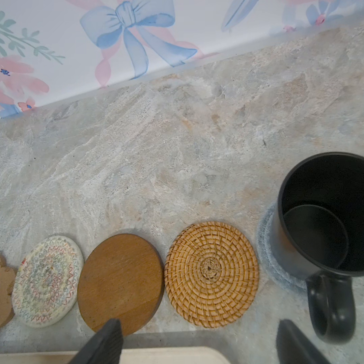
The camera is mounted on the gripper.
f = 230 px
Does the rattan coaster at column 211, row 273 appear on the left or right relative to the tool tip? right
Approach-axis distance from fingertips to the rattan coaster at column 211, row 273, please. 0.130m
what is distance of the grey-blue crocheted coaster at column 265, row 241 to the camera 0.248m
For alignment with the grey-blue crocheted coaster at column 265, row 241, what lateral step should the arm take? 0.075m to the right
